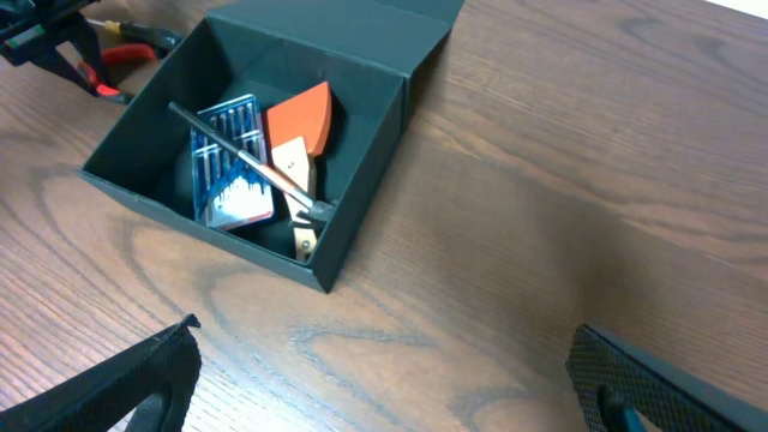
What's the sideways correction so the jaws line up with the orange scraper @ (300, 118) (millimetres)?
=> left: 76 millimetres
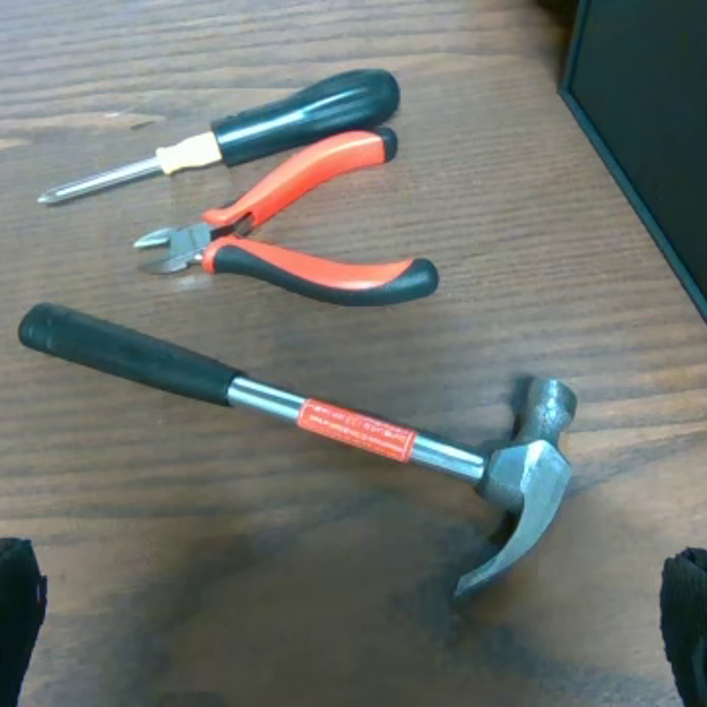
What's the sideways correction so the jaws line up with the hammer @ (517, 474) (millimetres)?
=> right: 45 millimetres
